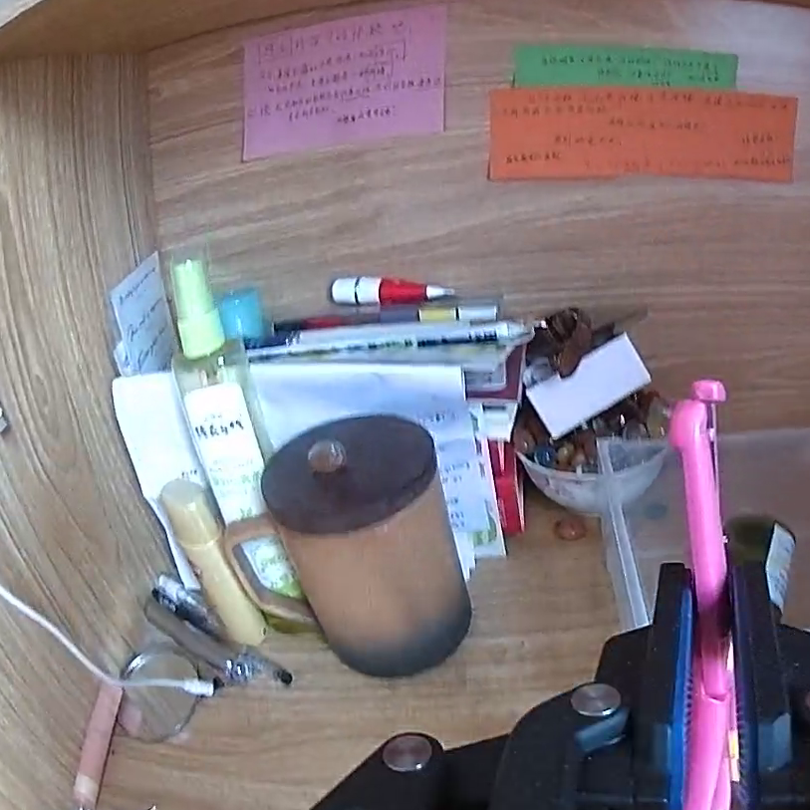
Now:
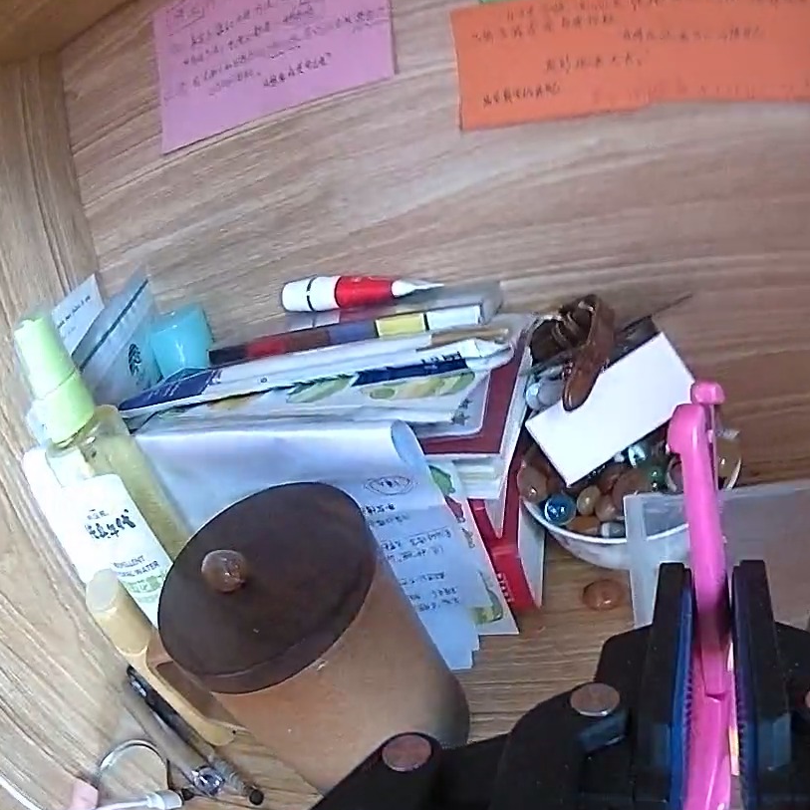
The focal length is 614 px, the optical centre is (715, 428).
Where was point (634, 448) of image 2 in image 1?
[596, 420]
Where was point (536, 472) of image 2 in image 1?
[527, 432]
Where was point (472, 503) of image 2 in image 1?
[490, 442]
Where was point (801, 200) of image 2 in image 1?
[725, 249]
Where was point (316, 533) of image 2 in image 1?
[394, 440]
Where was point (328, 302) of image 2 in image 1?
[371, 296]
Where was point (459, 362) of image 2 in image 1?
[494, 338]
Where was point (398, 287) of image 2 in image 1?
[430, 290]
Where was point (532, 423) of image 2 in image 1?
[530, 392]
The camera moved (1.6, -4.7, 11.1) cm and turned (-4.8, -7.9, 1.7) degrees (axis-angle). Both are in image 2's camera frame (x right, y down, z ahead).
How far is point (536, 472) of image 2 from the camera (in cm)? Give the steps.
Same point in image 1: (527, 432)
Lens distortion: small
Corrected for the turn = (527, 432) rotated by (4.8, 7.9, -1.7) degrees = (616, 385)
Shift in y = 385 − 472 = -87 px
Pixels from centre = 385 − 428 = -43 px
Depth = (focal length × move down − pixels from centre × move ahead) ÷ shift = (614 × (-4.7) − (-43) × 11.1) ÷ (-87) = (-2885.8 − (-477.3)) ÷ (-87) = -2408.5 ÷ (-87) = 27.7 cm
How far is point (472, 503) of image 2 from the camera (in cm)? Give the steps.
Same point in image 1: (490, 442)
Lens distortion: too large to triangulate
Estimated depth ≈ 23.1 cm
